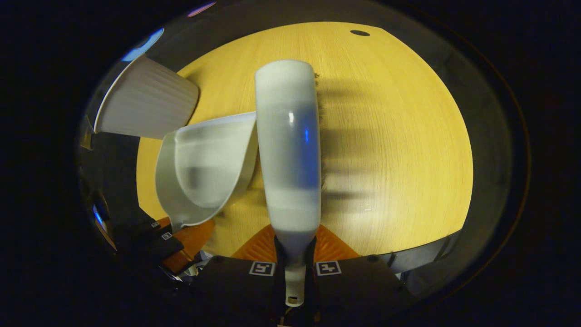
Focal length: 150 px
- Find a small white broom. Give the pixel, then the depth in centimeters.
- (x=288, y=150), 8.0 cm
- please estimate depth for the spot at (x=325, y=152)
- Seen from the camera, the spot at (x=325, y=152) lies at a depth of 17.6 cm.
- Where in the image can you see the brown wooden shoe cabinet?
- This photo doesn't show any brown wooden shoe cabinet.
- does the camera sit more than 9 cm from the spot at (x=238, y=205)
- yes
